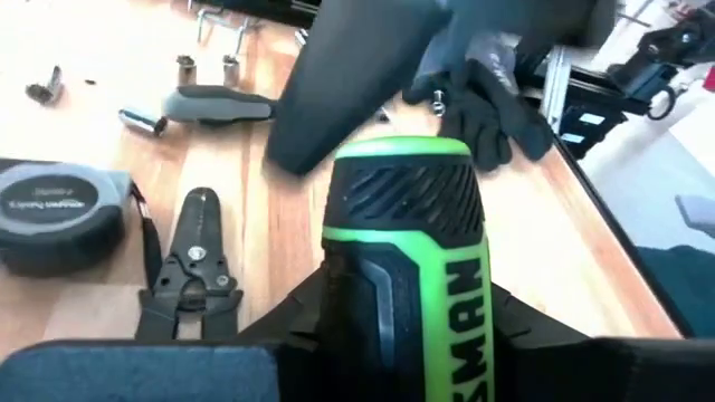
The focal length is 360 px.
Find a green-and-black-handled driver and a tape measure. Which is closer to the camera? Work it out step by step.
Green-and-black-handled driver: at (406, 335), depth ~ 5.1 cm
Tape measure: at (63, 199), depth ~ 17.5 cm
Compare the depths: 5.1 < 17.5
Closer: green-and-black-handled driver
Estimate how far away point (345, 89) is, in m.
0.080
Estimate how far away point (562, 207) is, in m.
0.367
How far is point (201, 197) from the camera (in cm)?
22.7
